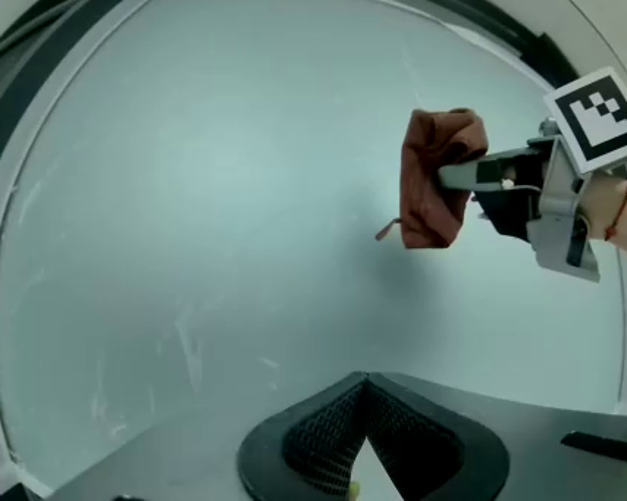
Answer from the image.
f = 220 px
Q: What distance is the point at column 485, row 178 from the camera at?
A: 14.4 cm
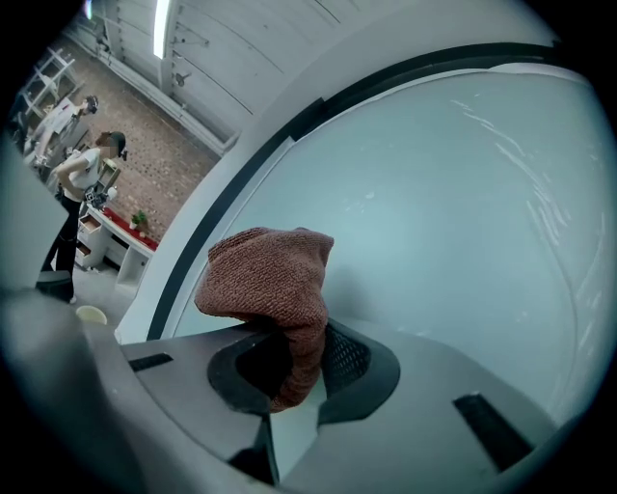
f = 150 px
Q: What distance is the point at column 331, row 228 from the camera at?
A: 16.3 cm
